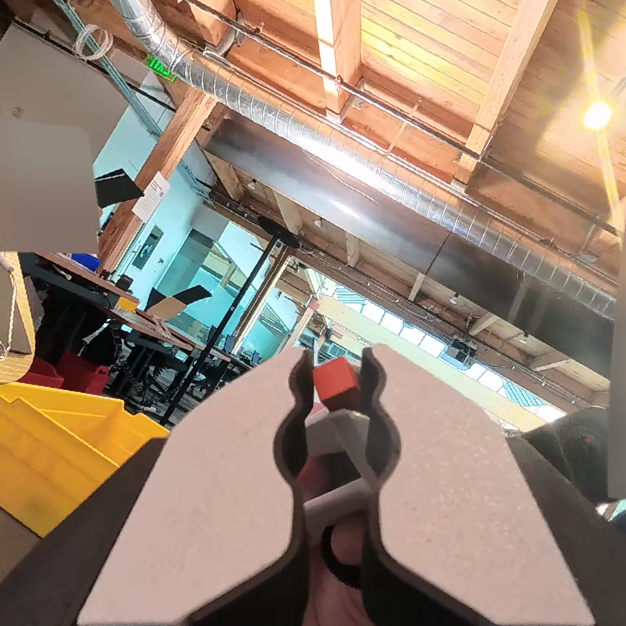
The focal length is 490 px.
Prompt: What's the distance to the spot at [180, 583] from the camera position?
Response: 6.3 cm

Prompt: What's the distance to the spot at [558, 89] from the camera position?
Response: 347.0 cm

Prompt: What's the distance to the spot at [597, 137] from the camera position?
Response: 360.1 cm

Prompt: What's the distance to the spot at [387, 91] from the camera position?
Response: 454.3 cm

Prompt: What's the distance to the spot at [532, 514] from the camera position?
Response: 7.1 cm

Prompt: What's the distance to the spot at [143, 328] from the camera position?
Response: 342.1 cm

